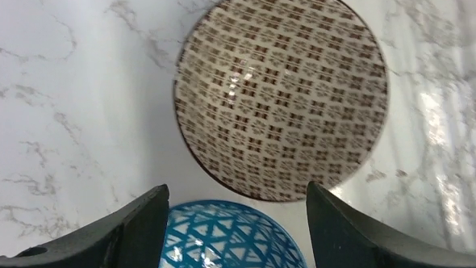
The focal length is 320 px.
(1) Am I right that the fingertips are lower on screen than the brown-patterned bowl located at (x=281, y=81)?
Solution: Yes.
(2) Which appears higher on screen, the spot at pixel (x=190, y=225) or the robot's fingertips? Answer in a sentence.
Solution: The robot's fingertips are higher in the image.
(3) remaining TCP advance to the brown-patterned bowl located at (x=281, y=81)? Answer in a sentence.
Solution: The approach depth from the fingertips to the brown-patterned bowl is about 9.4 centimetres.
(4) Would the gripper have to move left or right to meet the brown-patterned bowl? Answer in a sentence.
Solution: Compared with the jaws, the brown-patterned bowl is off to the right.
